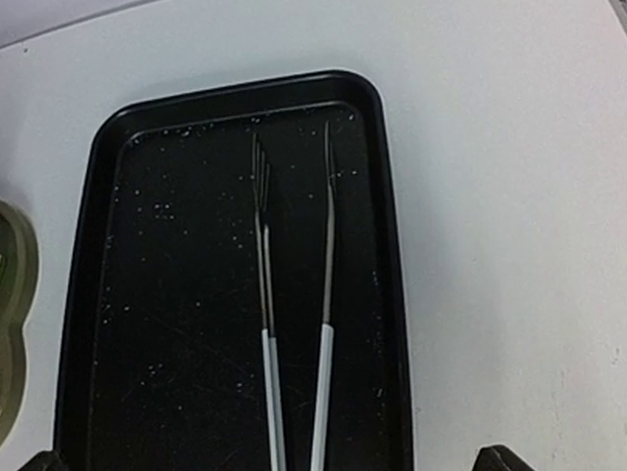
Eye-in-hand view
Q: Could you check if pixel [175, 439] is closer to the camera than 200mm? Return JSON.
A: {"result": false}
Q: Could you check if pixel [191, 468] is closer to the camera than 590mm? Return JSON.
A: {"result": true}
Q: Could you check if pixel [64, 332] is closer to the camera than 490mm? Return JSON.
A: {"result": true}
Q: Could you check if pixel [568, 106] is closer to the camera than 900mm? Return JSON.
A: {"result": true}
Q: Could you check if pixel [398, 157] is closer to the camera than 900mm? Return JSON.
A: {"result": true}
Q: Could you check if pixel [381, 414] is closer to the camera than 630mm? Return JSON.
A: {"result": true}
